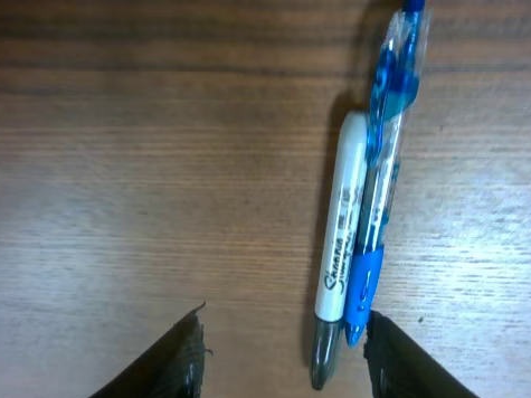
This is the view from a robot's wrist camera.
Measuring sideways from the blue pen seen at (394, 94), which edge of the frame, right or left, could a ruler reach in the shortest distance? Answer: right
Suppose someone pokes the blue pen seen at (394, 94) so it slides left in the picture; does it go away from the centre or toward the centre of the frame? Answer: toward the centre
